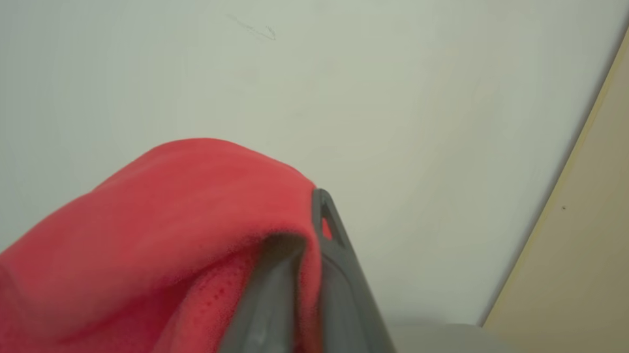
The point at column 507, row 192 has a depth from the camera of 78.8 cm.
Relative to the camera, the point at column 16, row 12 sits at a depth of 40.1 cm.
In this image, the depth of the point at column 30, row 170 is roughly 46.0 cm.
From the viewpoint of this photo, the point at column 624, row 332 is 58.4 cm away.
